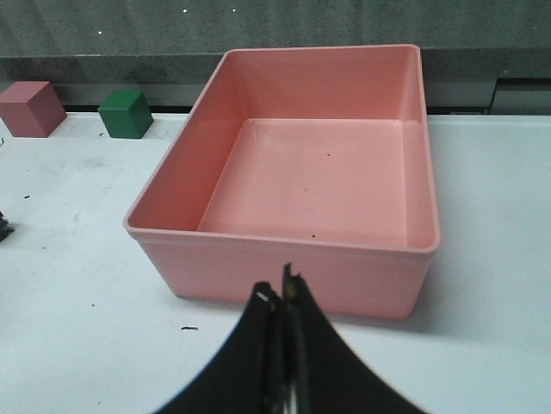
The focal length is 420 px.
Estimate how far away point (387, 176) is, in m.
0.49
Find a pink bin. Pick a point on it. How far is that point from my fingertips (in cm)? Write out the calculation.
Where the fingertips would meet: pixel (283, 313), depth: about 11.7 cm
Pink bin: pixel (293, 251), depth: about 31.3 cm
Ahead = object depth - fingertip depth = 31.3 - 11.7 = 19.6 cm
Right of the fingertips: about 1.2 cm
Down from the fingertips: about 0.8 cm
Distance = sqrt(ahead^2 + right^2 + down^2) = sqrt(19.6^2 + 1.2^2 + 0.8^2) = 19.7 cm
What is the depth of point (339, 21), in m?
0.60
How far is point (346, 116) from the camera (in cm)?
57.8
